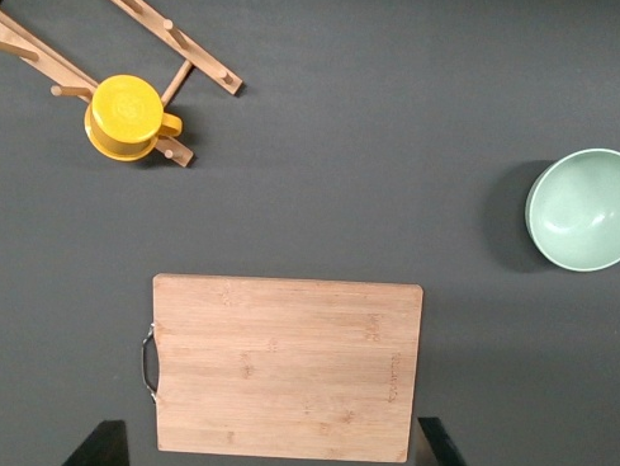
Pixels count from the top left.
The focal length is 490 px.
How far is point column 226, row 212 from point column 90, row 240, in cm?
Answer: 17.3 centimeters
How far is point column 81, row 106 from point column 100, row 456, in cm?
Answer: 54.2 centimeters
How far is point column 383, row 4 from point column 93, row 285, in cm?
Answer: 47.8 centimeters
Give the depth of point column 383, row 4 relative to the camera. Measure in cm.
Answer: 56.2 centimeters
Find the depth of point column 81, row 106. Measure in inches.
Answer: 22.8 inches
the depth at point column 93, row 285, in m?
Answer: 0.609 meters
